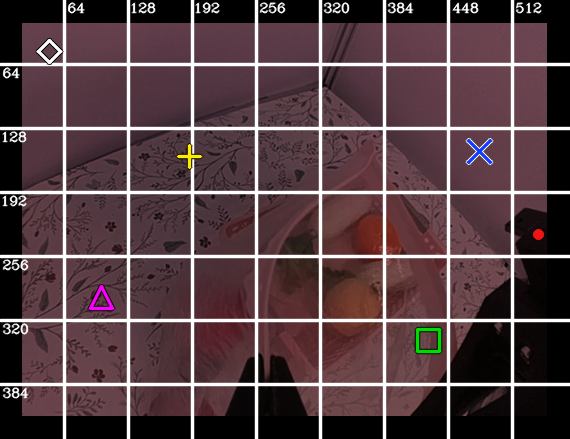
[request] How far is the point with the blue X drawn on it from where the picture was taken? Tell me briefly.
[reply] Close to 24.2 inches.
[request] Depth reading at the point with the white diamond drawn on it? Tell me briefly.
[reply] Looks like 12.0 inches.
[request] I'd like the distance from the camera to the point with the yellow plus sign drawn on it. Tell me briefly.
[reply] Roughly 21.1 inches from the viewpoint.
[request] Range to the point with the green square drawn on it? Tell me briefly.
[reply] Estimated at 18.2 inches.
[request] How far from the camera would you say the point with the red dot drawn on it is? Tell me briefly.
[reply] 4.1 inches from the camera.
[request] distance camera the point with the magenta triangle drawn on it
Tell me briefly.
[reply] I'd say 14.6 inches.
